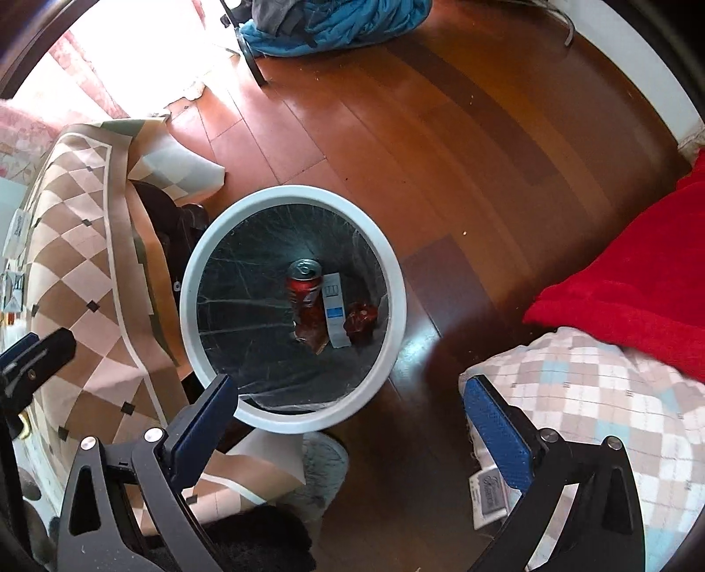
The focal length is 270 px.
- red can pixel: (305, 288)
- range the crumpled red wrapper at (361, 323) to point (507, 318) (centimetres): 29.0
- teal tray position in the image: Not in the image.
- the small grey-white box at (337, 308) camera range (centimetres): 45.9
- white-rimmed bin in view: Y.
